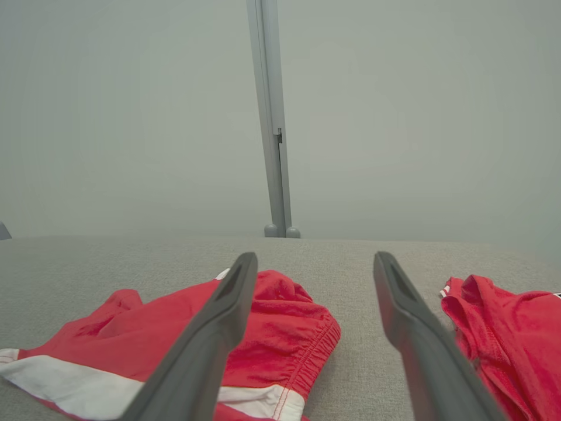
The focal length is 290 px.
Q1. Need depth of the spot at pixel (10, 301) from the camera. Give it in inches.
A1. 15.3 in

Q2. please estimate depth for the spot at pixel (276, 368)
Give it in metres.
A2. 0.201 m

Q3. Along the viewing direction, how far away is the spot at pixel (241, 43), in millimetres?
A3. 670 mm

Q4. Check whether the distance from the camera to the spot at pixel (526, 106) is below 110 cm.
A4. yep

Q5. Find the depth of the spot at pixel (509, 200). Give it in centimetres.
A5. 64.3 cm

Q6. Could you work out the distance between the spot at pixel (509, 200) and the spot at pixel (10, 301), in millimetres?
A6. 949 mm

